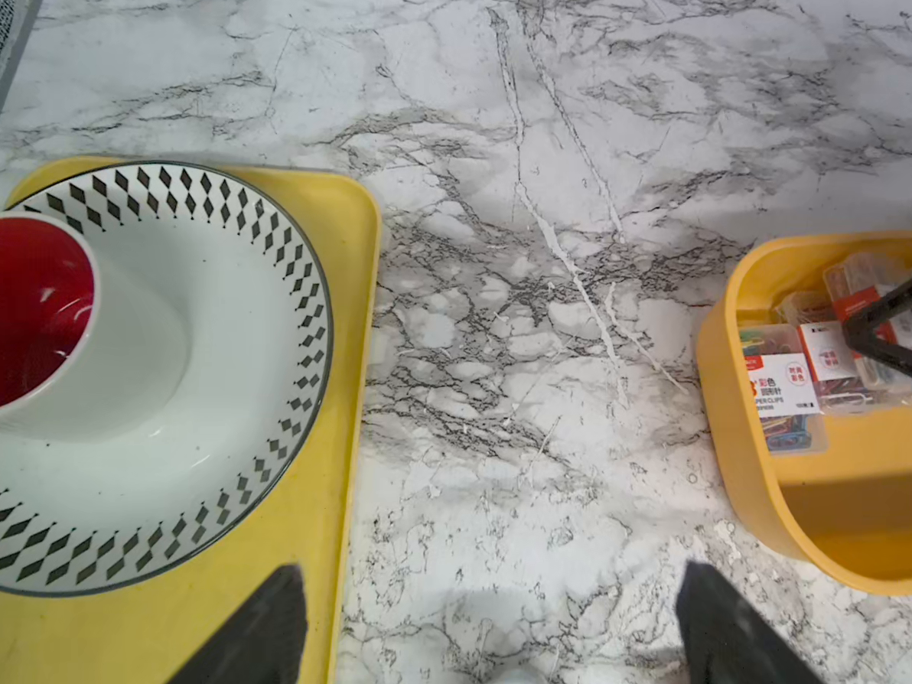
Input: Which half of the picture would contain the part of the patterned plate @ column 49, row 516, left or right, after a flip that keeps the top and bottom edges where they are?
Output: Right
Input: Is the right half of the image free of the part of the patterned plate @ column 49, row 516?
Output: Yes
Input: If the gripper slid straight sideways into the red-lined cup, which side of the red-lined cup, as the camera sees it, would take the hit, left or right?
Output: Right
